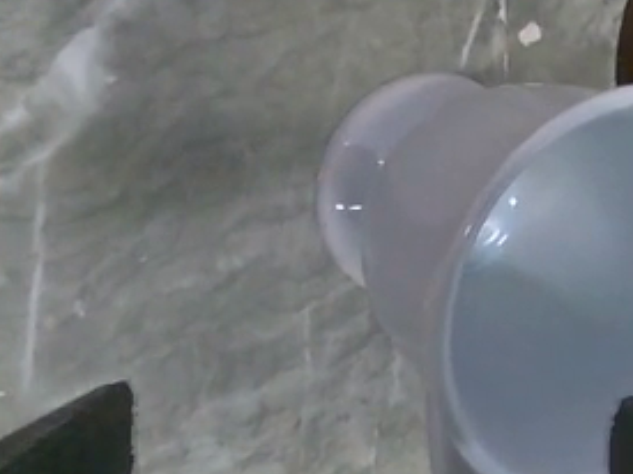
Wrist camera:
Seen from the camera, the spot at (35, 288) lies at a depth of 22.8cm.
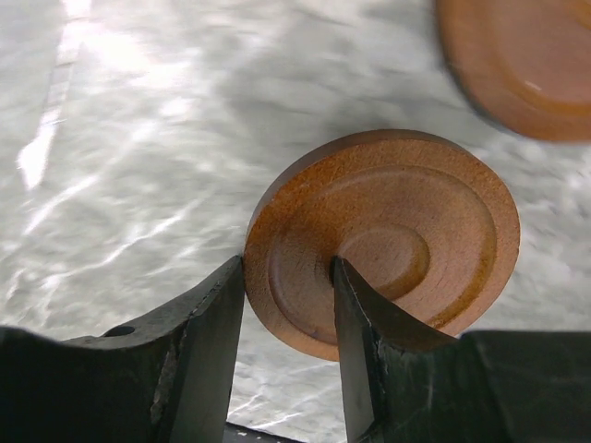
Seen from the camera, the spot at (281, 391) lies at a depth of 19.8cm.
